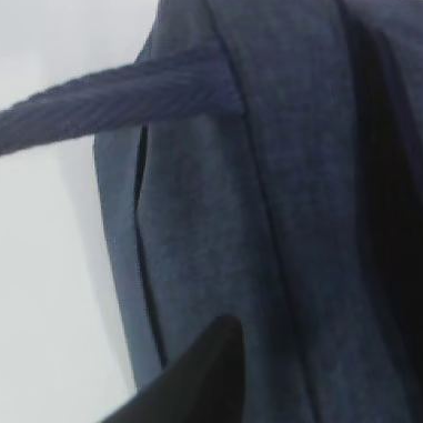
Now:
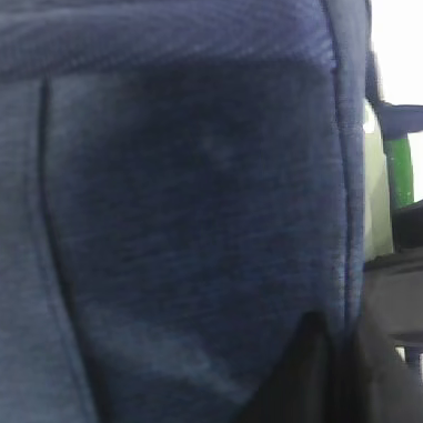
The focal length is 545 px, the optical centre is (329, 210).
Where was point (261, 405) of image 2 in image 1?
on the gripper
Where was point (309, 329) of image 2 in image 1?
on the gripper
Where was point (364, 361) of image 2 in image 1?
on the gripper
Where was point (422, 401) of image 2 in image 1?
on the gripper
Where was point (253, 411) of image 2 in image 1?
on the gripper
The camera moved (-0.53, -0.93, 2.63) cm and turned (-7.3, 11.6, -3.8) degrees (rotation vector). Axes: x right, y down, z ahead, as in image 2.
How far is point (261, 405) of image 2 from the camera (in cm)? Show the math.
Match in image 1: it moves with the camera, so can't triangulate
Estimated depth ≈ 8.1 cm
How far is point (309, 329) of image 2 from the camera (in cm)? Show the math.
Match in image 1: it moves with the camera, so can't triangulate
Estimated depth ≈ 10.6 cm
